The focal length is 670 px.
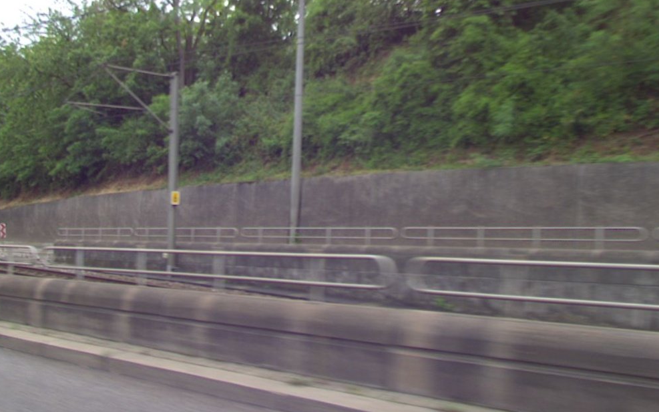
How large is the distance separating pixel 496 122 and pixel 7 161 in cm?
4053

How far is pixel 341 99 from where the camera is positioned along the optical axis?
31.5m

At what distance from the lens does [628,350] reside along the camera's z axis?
12222 mm

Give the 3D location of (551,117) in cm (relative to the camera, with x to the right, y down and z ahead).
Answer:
(754, -298, 2434)

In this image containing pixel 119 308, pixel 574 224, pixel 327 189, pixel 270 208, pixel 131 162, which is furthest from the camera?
pixel 131 162

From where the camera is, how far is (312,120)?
30580 mm

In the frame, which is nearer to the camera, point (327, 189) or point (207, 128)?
point (327, 189)

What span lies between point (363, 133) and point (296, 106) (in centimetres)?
320

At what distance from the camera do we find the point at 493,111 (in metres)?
24.9

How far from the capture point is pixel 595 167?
2131 centimetres

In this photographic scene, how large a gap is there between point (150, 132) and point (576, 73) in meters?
22.3

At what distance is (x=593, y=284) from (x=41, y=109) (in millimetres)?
46545

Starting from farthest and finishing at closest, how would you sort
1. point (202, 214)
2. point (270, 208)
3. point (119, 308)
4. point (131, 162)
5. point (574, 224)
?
point (131, 162), point (202, 214), point (270, 208), point (574, 224), point (119, 308)

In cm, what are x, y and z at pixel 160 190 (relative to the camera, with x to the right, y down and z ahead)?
(-885, -78, 3412)

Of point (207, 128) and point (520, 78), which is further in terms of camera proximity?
point (207, 128)

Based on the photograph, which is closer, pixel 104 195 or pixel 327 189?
pixel 327 189

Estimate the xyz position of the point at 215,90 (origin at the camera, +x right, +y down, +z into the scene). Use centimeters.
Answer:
(-591, -585, 3417)

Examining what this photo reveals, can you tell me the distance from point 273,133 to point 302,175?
3.75 m

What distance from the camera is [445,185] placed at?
79.0 ft

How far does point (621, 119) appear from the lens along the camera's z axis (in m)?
22.7

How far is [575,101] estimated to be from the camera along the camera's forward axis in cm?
2385

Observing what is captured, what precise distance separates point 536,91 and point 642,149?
164 inches

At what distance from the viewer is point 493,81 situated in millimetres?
25538
